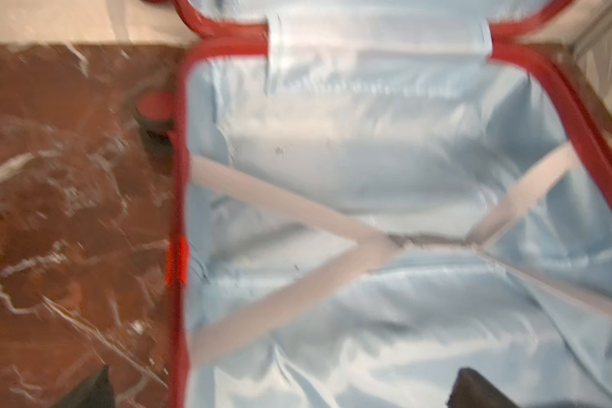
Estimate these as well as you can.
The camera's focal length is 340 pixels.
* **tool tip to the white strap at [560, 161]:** 41 centimeters
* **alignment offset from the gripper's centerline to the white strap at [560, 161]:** 30 centimeters to the right, then 4 centimeters down
